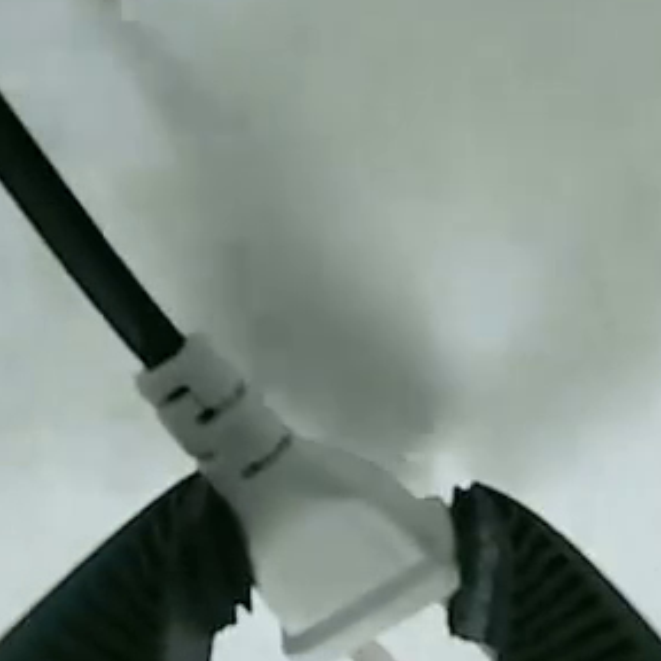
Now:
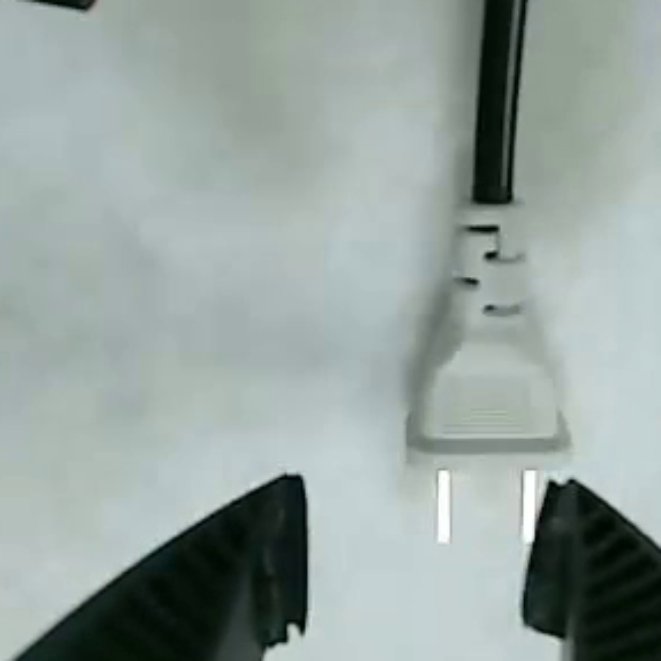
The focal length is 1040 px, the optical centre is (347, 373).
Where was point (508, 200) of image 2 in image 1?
moved
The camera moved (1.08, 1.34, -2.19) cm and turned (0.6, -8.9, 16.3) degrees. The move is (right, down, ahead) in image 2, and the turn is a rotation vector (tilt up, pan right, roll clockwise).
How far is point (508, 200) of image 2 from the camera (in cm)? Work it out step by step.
Same point in image 1: it moved, so can't triangulate
Depth ≈ 14.3 cm
